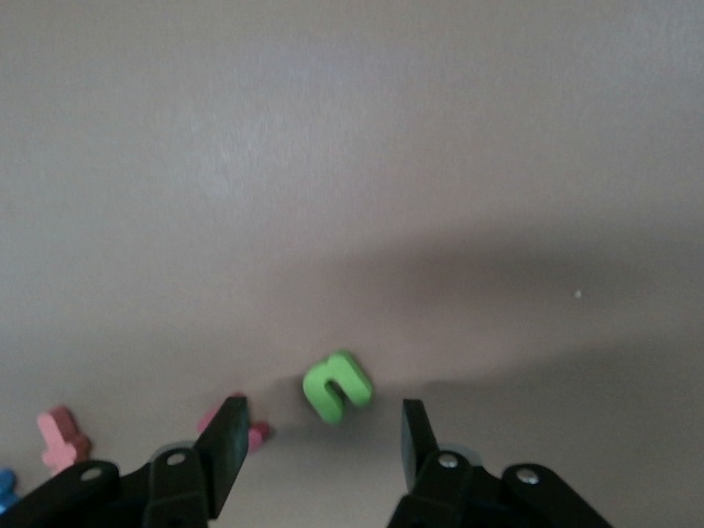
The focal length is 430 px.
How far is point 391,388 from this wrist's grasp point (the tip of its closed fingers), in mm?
31

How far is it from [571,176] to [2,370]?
10.31 inches

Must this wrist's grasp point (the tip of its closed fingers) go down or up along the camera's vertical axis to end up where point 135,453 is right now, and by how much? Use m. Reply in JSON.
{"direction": "down", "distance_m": 0.028}

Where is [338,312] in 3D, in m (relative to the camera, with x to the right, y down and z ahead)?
(-0.007, 0.020, 0.177)

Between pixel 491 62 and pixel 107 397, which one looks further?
pixel 107 397

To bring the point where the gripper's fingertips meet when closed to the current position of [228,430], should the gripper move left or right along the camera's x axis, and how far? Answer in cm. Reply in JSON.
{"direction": "left", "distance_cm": 2.9}

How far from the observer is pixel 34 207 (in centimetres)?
18.5

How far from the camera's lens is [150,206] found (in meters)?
0.179

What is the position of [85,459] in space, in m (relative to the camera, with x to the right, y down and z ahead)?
(-0.125, 0.089, 0.195)

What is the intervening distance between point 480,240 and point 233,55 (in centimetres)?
12.2

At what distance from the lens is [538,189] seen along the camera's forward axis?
163mm

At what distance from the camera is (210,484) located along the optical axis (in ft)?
0.391

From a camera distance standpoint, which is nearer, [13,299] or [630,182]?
[630,182]

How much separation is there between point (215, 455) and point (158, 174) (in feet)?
0.380

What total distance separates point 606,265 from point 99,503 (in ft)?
0.590

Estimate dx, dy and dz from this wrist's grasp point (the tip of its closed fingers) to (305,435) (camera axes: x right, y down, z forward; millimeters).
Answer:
(-11, 14, 22)

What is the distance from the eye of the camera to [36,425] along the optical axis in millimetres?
198

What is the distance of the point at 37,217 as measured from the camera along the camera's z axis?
0.607 feet

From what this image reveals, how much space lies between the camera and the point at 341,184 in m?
0.170

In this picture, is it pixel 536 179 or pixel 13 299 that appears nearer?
pixel 536 179

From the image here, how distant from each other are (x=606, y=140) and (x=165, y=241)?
0.591 ft

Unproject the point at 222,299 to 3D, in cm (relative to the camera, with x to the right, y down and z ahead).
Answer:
(-5.6, 1.4, 18.1)

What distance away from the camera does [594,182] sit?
160mm

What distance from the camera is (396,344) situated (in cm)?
17.6

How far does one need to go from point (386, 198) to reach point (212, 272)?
79mm
